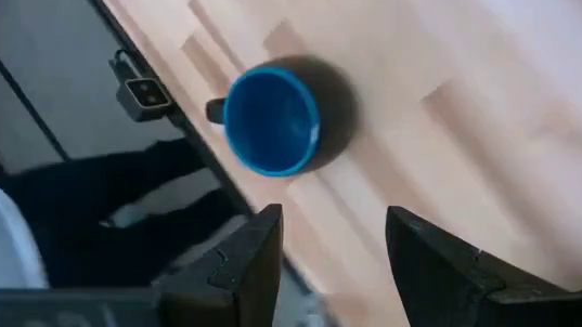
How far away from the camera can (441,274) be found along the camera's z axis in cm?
7.1

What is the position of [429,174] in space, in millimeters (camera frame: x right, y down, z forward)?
(122, 10, 306)

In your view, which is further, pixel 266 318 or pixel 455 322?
pixel 266 318

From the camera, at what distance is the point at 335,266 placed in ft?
1.215

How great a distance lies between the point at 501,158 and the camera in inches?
10.87

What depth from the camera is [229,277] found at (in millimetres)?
64

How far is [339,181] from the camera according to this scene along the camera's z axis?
34.8 centimetres

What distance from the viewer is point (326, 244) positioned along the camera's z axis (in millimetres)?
370

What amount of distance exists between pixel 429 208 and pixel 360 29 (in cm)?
17.2

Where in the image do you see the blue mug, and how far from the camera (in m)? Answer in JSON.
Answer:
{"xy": [271, 120], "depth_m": 0.344}

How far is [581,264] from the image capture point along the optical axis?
26.3cm

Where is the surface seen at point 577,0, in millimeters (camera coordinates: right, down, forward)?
(200, -114, 236)

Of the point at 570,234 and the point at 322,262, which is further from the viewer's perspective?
the point at 322,262

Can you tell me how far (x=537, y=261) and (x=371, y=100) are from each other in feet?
0.629

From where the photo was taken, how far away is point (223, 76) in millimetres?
395

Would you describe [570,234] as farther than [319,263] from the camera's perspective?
No

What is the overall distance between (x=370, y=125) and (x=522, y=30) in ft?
0.454

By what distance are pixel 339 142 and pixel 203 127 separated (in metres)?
0.181
